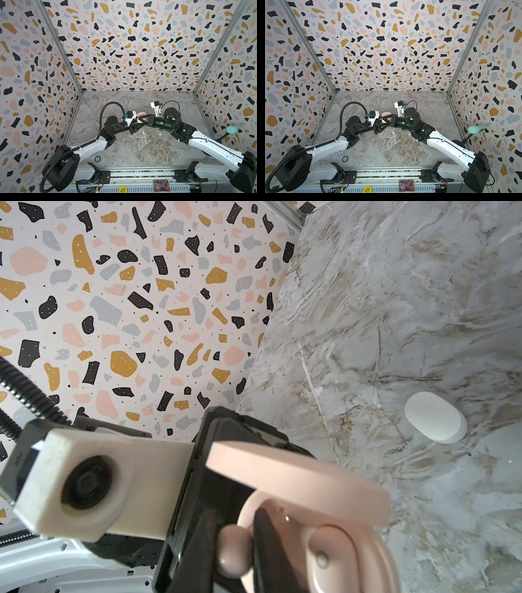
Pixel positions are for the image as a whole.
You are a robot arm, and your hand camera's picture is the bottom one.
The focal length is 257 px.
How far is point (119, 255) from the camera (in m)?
0.597
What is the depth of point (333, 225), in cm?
59.2
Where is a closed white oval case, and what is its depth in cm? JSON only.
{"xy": [434, 423], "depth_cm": 28.0}
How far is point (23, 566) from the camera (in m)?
0.257
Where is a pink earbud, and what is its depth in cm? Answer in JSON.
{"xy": [231, 554], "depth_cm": 8.1}
